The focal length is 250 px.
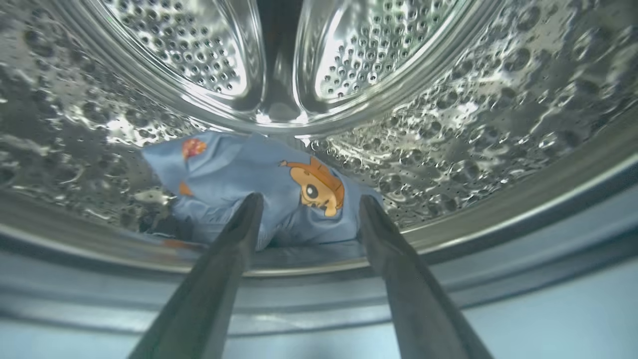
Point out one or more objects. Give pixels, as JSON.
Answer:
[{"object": "steel drum", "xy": [448, 125]}, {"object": "grey gasket", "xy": [319, 294]}]

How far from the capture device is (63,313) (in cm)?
10.8

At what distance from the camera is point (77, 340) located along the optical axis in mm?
107

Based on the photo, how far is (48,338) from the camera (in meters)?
0.102
